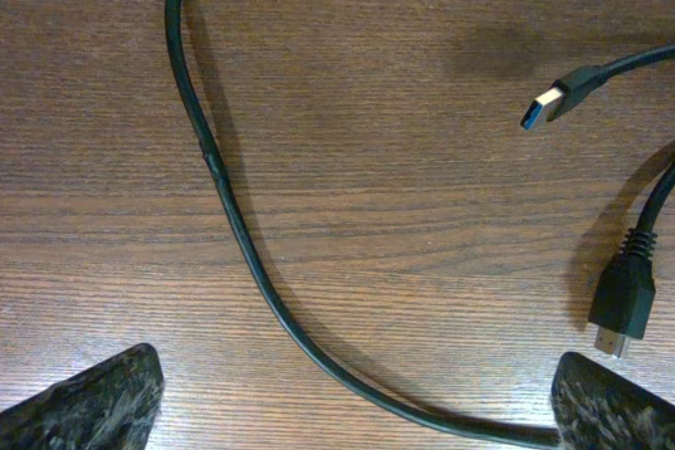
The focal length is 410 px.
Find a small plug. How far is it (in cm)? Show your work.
Location: (625, 288)
Edges: (608, 352), (642, 231)
Apparent span = √((642 − 608)² + (352 − 231)²) = 126 px
Real span ≈ 5.2 cm
Distance from the camera = focal length × real span ÷ apparent span = 410 × 5.2 ÷ 126 = 16.9 cm
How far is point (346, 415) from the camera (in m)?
0.179
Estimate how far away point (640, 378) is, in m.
0.179
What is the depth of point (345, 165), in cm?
17.1
